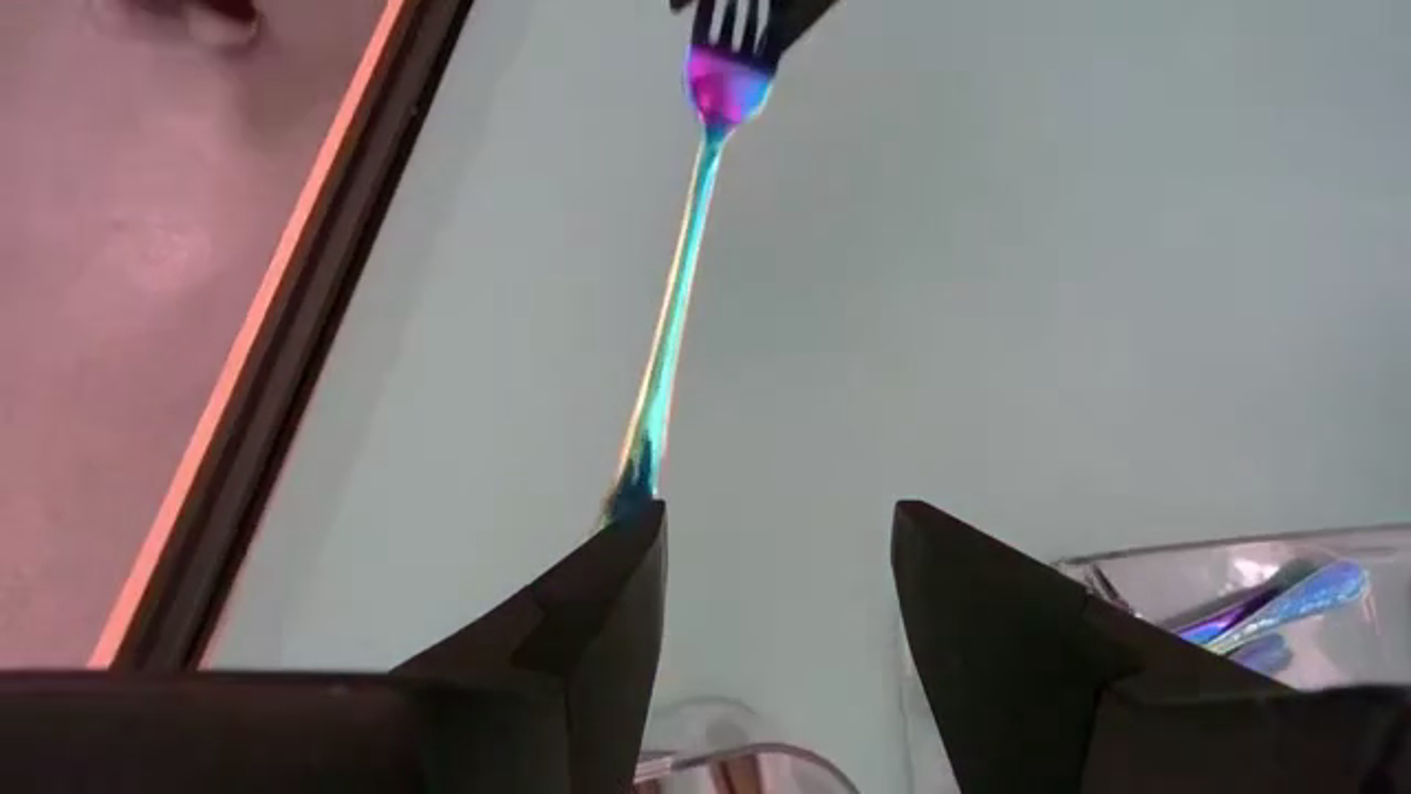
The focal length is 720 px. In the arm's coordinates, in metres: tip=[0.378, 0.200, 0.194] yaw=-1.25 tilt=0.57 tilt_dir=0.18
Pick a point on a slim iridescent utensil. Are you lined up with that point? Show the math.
Slim iridescent utensil: pixel (737, 45)
Going straight down, the gripper lands at: (695, 550)
Gap right in the image ≈ 0.002 m
Gap up in the image ≈ 0.133 m
Image right, in the arm's axes = (cos(yaw), sin(yaw)) = (cos(-1.25), sin(-1.25)) = (0.315, -0.949)
Image up, in the arm's axes = (-sin(yaw), cos(yaw)) = (0.949, 0.315)
Move = gap right * image right + gap up * image up = 0.002 * (0.315, -0.949) + 0.133 * (0.949, 0.315) = (0.127, 0.040) m
New position = tip + move = (0.378, 0.200) + (0.127, 0.040) = (0.505, 0.240) m
Length of the move = sqrt(0.127^2 + 0.040^2) = 0.133 m
Lined up (within 0.02 m)? 0.133 >= 0.02, so no
